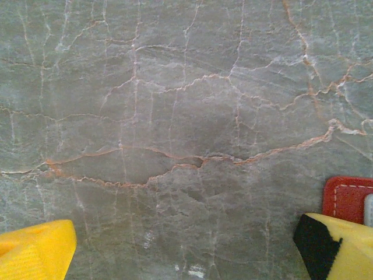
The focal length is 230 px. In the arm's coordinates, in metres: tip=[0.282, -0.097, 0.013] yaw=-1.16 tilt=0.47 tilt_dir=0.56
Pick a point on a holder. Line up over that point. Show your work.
Holder: at (348, 195)
Going straight down, the gripper lands at: (187, 220)
Error right in the picture ≈ 0.065 m
Error up in the picture ≈ 0.012 m
Picture right, in the arm's axes = (cos(yaw), sin(yaw)) = (cos(-1.16), sin(-1.16)) = (0.399, -0.917)
Picture up, in the arm's axes = (-sin(yaw), cos(yaw)) = (0.917, 0.399)
Move = error right × picture right + error up × picture up = 0.065 × (0.399, -0.917) + 0.012 × (0.917, 0.399) = (0.037, -0.055) m
Goal = tip + move = (0.282, -0.097) + (0.037, -0.055) = (0.319, -0.152) m
Length of the move = √(0.037² + (-0.055)²) = 0.066 m
Lined up already (within 0.02 m)? 0.066 ≥ 0.02, so no
